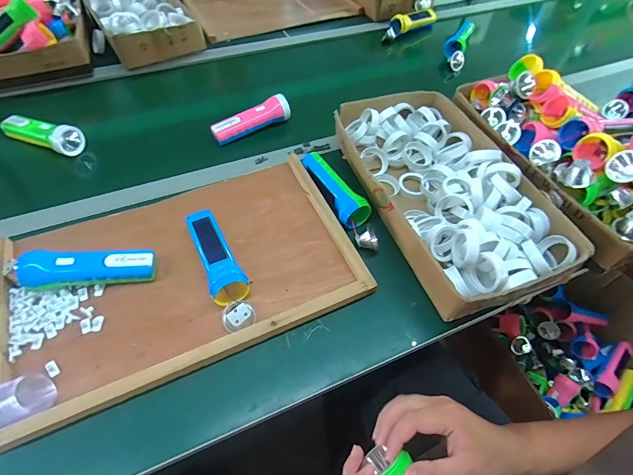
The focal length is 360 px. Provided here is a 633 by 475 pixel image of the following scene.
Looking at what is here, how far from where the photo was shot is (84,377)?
1.392 ft

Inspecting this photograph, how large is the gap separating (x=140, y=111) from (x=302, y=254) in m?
0.680

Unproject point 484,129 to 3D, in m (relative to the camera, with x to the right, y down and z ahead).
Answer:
(0.304, -0.195, 0.643)

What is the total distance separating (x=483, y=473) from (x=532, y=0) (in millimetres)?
1701

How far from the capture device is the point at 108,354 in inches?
17.48

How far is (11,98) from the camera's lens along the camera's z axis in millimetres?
816

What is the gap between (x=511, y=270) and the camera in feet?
1.477

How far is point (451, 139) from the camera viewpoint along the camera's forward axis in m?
0.652

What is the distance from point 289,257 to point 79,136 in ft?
1.554

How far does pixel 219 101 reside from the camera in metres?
0.997

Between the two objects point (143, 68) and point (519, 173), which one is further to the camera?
point (143, 68)

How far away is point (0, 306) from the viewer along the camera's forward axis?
1.506 ft

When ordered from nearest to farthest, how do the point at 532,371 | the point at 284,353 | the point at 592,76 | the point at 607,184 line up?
the point at 284,353
the point at 607,184
the point at 532,371
the point at 592,76

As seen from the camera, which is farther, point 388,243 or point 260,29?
point 260,29

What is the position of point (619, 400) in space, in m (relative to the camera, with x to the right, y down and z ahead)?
(0.700, 0.376, 0.823)

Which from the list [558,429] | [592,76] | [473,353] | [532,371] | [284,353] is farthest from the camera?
[592,76]

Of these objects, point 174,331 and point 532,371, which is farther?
point 532,371

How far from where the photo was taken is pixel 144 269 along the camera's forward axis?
0.484 metres

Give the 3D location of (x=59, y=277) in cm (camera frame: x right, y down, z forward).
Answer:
(-33.1, 5.2, 45.9)

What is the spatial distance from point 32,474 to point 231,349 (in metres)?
0.226

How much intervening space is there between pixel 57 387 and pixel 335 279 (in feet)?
1.190

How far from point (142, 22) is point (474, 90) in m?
0.758

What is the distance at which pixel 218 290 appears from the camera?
463 millimetres
